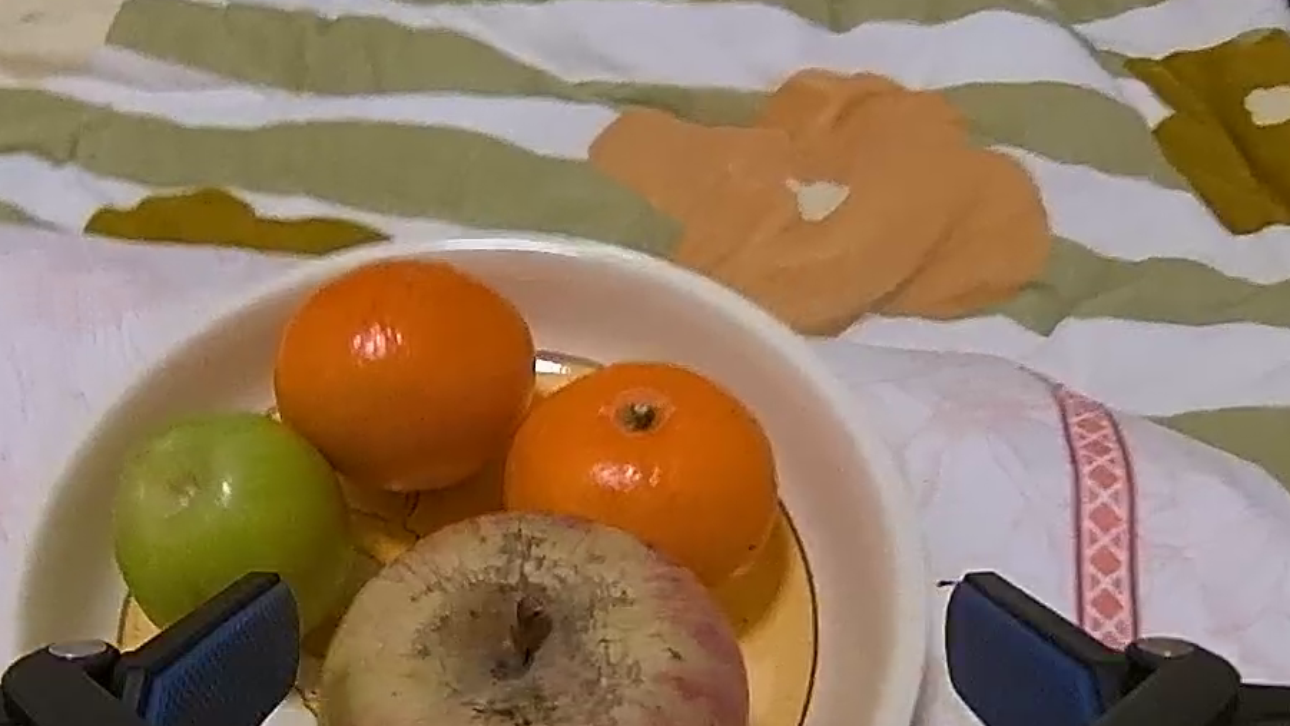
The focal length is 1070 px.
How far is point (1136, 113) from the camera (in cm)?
65.1
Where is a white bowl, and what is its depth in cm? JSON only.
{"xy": [594, 301], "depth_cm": 27.8}
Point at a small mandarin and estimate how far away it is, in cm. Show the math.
Location: (650, 450)
Opposite edges: (529, 413), (777, 505)
Size in the image = sqrt((777 - 529)^2 + (505 - 413)^2) = 265 px
Real size ≈ 5.6 cm
Distance from the camera = focal length * real size / size in the image = 1070 * 5.6 / 265 = 22.6 cm
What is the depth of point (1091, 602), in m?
0.237
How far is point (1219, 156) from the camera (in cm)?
65.4
